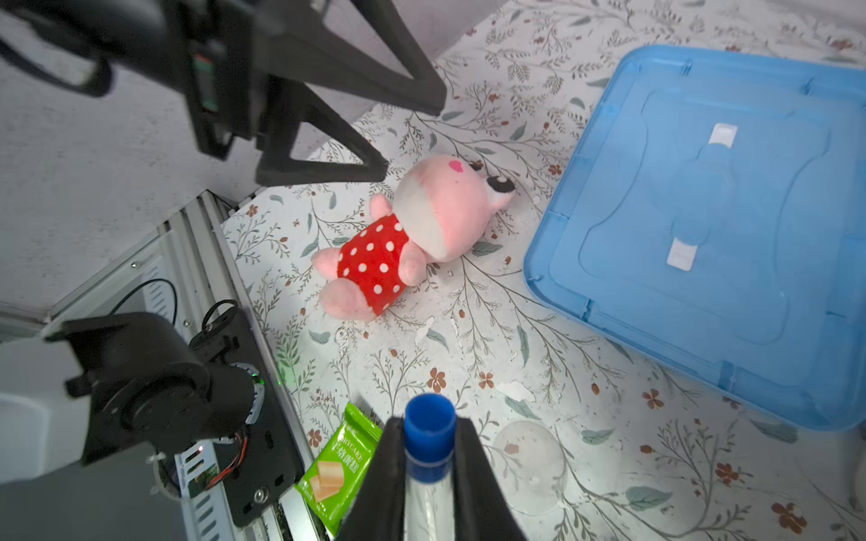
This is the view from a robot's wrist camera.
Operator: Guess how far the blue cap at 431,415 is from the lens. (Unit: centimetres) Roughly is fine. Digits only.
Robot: 9
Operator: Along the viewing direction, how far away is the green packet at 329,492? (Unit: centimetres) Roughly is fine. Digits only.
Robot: 26
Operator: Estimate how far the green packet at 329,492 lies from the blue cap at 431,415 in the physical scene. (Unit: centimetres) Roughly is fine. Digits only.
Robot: 24
